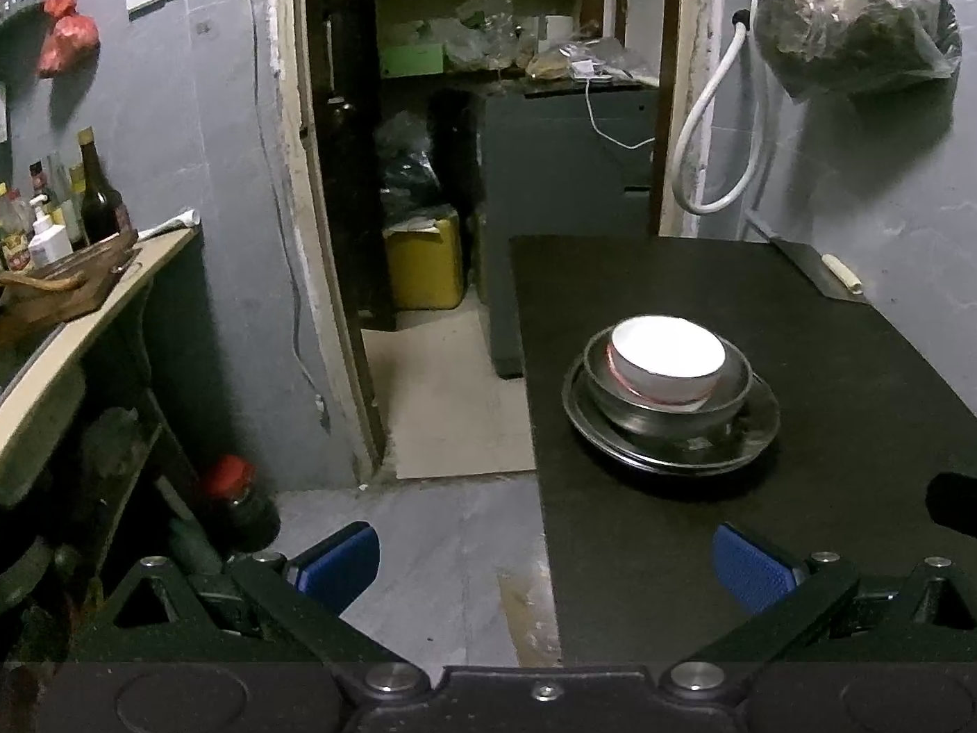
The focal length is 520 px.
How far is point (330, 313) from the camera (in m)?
1.010
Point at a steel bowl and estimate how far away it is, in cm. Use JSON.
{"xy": [635, 413], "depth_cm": 36.0}
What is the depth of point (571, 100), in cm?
114.1
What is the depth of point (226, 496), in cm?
103.2
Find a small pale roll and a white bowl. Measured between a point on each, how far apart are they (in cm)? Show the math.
Small pale roll: at (839, 269), depth ≈ 66.0 cm
White bowl: at (669, 360), depth ≈ 36.4 cm
Offset across the image ≈ 37.7 cm
Depth offset = 66.0 - 36.4 = 29.6 cm
Straight-line distance = √(offset across the image² + depth offset²) = √(37.7² + 29.6²) = 47.9 cm
